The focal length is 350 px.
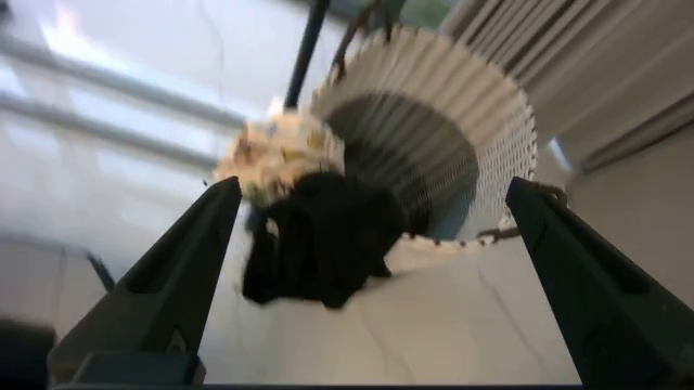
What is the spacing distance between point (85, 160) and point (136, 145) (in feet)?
0.34

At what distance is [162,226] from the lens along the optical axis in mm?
745

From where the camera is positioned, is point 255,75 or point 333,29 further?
point 333,29

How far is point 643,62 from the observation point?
1030mm

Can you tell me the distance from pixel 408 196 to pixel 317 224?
58.3 centimetres

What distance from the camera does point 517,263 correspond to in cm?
106.0

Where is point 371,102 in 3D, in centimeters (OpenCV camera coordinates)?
(5.1, -19.0, 70.5)

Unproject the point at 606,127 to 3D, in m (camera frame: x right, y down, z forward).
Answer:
(0.908, -0.244, 1.210)

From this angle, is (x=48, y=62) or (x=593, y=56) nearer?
(x=48, y=62)

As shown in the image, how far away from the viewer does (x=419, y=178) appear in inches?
34.23

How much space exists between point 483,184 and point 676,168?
31.71 inches

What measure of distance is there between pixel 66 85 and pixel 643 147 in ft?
5.48

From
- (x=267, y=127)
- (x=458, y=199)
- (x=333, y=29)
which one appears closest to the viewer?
(x=267, y=127)

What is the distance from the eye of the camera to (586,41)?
3.159 ft

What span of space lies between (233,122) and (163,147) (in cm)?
18.3

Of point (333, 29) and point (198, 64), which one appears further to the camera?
point (333, 29)

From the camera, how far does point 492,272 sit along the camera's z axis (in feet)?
3.31

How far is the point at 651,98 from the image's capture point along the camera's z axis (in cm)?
110.6

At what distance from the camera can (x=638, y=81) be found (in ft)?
3.51

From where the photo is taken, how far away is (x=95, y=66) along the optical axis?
0.84 m

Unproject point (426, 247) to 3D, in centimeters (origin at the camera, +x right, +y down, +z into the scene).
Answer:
(9.8, 6.2, 42.7)

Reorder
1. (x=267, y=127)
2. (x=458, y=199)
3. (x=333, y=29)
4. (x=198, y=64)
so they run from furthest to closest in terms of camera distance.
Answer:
(x=333, y=29) > (x=198, y=64) > (x=458, y=199) > (x=267, y=127)

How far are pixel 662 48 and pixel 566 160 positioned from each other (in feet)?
1.51
